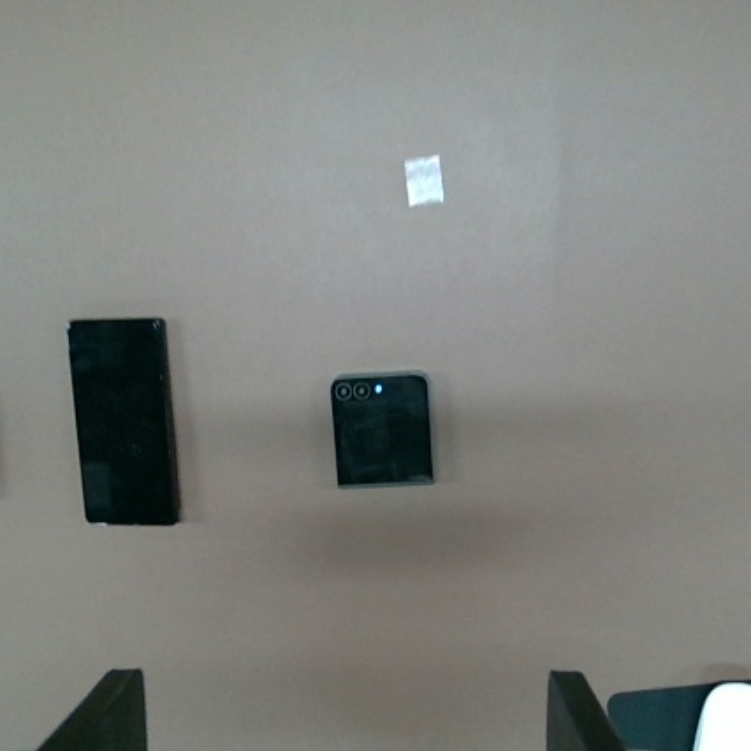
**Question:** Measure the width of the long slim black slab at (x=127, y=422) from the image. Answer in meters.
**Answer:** About 0.075 m across.

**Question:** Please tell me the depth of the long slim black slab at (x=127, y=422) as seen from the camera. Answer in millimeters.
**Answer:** I'd estimate 505 mm.

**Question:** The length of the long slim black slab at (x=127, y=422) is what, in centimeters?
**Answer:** Approximately 15.5 cm.

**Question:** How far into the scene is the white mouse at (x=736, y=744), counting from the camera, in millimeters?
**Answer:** Roughly 521 mm from the viewpoint.

